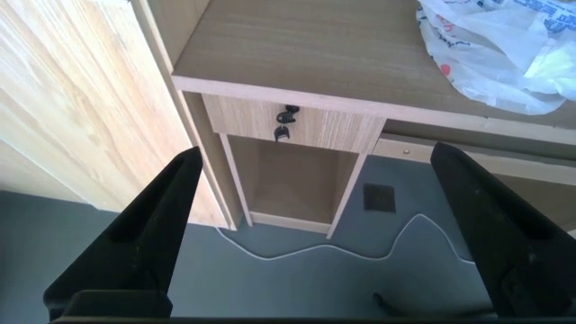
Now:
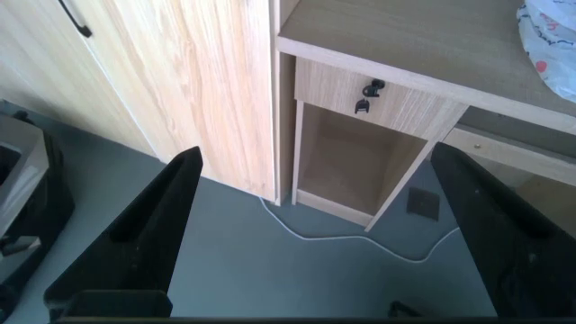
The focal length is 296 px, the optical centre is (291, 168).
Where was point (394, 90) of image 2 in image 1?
[310, 112]
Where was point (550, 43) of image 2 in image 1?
[450, 45]
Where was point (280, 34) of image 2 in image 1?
[174, 73]
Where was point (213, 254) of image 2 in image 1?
[173, 296]
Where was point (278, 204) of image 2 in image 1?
[234, 229]
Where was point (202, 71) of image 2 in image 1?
[104, 119]
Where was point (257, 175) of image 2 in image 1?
[202, 207]
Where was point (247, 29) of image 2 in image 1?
[135, 73]
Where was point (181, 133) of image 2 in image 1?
[107, 181]
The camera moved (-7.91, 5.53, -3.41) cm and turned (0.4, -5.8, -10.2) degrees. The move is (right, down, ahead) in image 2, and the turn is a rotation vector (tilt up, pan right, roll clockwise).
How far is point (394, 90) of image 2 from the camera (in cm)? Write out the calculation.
In image 1: (310, 112)
Lens distortion: small
Corrected for the turn = (310, 112) rotated by (-0.4, 5.8, 10.2) degrees = (350, 120)
Disparity in x = 350 - 394 = -44 px
Pixels from centre = 350 - 291 = 59 px
Depth = (focal length * move right - pixels from centre * move ahead) / disparity = (296 * (-7.91) - 59 * (-3.41)) / (-44) = (-2341.36 - (-201.19)) / (-44) = -2140.17 / (-44) = 48.6 cm
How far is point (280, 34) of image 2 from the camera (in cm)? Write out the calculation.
In image 1: (174, 73)
Lens distortion: small
Corrected for the turn = (174, 73) rotated by (-0.4, 5.8, 10.2) degrees = (225, 62)
Disparity in x = 225 - 280 = -55 px
Pixels from centre = 225 - 291 = -66 px
Depth = (focal length * move right - pixels from centre * move ahead) / disparity = (296 * (-7.91) - (-66) * (-3.41)) / (-55) = (-2341.36 - 225.06) / (-55) = -2566.42 / (-55) = 46.7 cm
